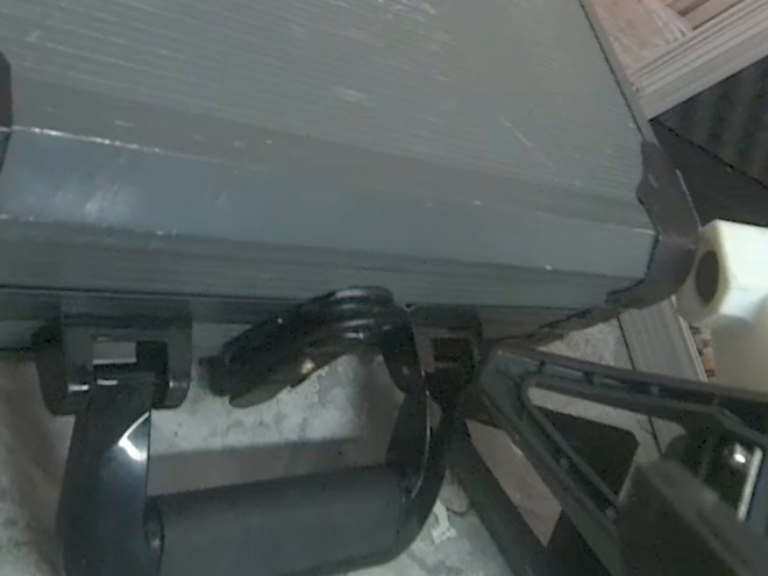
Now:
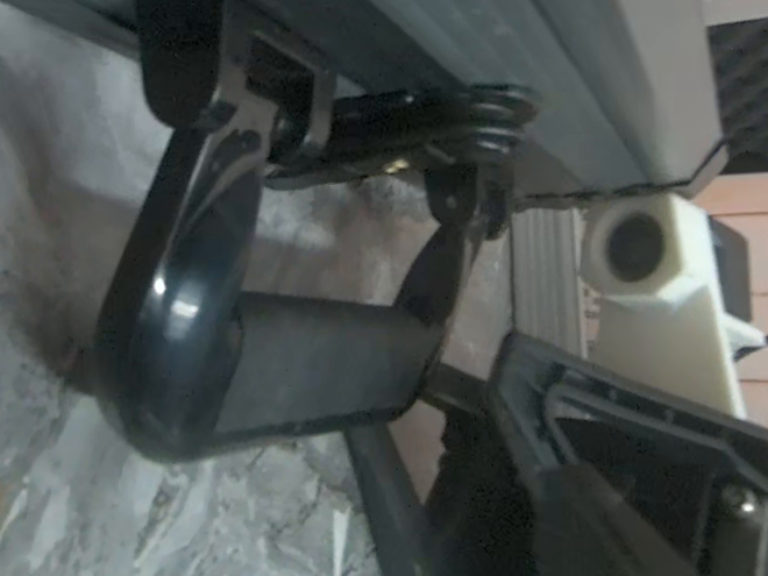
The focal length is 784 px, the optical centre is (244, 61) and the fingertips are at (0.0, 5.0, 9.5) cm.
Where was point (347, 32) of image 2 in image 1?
[183, 303]
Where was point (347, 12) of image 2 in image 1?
[162, 297]
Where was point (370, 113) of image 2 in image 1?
[265, 336]
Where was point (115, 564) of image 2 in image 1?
out of view
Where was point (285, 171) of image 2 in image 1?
[232, 389]
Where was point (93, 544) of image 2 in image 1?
out of view
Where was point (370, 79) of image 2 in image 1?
[242, 318]
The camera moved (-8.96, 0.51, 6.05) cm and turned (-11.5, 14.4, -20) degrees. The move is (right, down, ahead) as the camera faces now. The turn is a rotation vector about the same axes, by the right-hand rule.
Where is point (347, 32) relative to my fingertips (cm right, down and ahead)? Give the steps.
Same point in image 1: (183, 303)
Lens distortion: small
Corrected for the turn = (183, 303) rotated by (11.5, -14.4, 20) degrees = (-70, 80)
Disparity in x = -70 - 347 = -417 px
Pixels from centre = -70 - 244 = -314 px
Depth = (focal length × move right - pixels from centre × move ahead) / disparity = (784 × (-8.96) - (-314) × 6.05) / (-417) = (-7024.64 - (-1899.7)) / (-417) = -5124.94 / (-417) = 12.3 cm
Right of the camera = (x - centre x) × depth / focal length = (347 - 244) × 12.3 / 784 = 1.6 cm
Down from the camera = (y - centre y) × depth / focal length = (32 - 61) × 12.3 / 784 = -0.5 cm
Offset = (right, down, depth) - fingertips = (1.6, -0.5, 12.3) - (0.0, 5.0, 9.5) = (1.6, -5.5, 2.8) cm
Between the fingers? no
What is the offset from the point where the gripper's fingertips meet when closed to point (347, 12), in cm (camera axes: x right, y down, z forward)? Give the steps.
Same point in image 1: (162, 297)
Lens distortion: small
Corrected for the turn = (162, 297) rotated by (11.5, -14.4, 20) degrees = (-90, 68)
Disparity in x = -90 - 347 = -437 px
Pixels from centre = -90 - 244 = -334 px
Depth = (focal length × move right - pixels from centre × move ahead) / disparity = (784 × (-8.96) - (-334) × 6.05) / (-437) = (-7024.64 - (-2020.7)) / (-437) = -5003.94 / (-437) = 11.5 cm
Right of the camera = (x - centre x) × depth / focal length = (347 - 244) × 11.5 / 784 = 1.5 cm
Down from the camera = (y - centre y) × depth / focal length = (12 - 61) × 11.5 / 784 = -0.7 cm
Offset = (right, down, depth) - fingertips = (1.5, -0.7, 11.5) - (0.0, 5.0, 9.5) = (1.5, -5.7, 2.0) cm
Between the fingers? no
